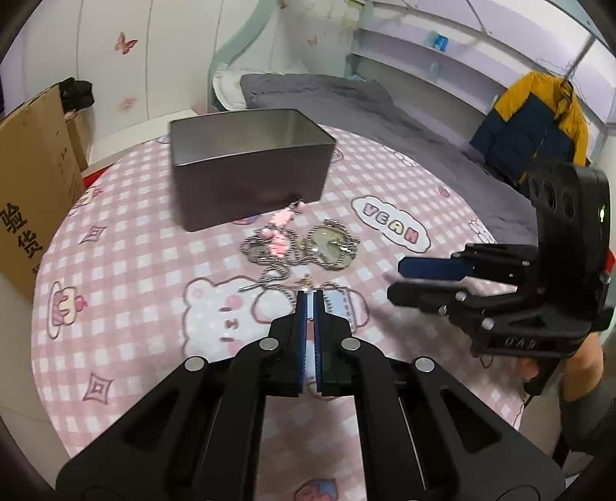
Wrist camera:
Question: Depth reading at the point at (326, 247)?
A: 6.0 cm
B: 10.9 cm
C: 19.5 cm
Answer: C

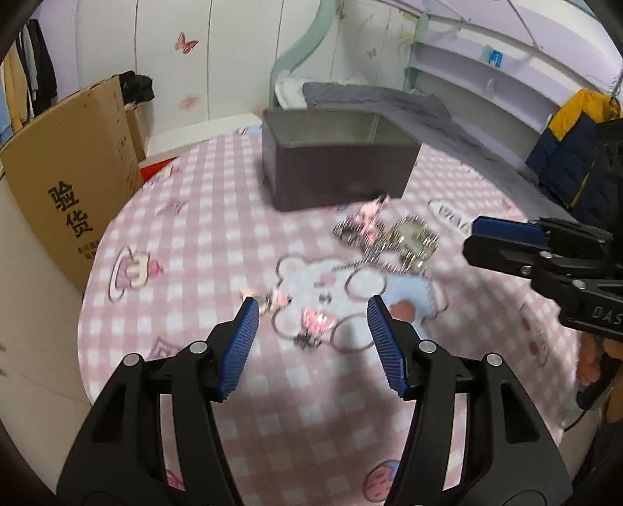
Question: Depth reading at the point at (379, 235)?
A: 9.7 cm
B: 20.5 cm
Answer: B

